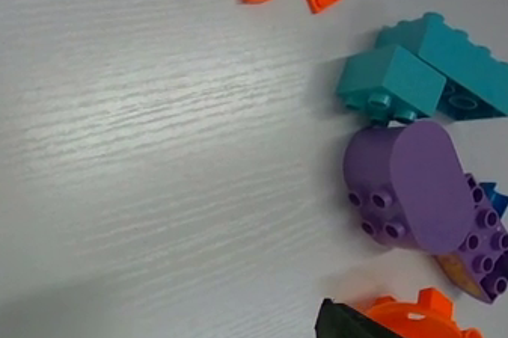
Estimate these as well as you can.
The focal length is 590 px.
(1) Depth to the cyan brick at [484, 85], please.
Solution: I'd estimate 26.5 cm.
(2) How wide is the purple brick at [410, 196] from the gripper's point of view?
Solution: Close to 5.1 cm.
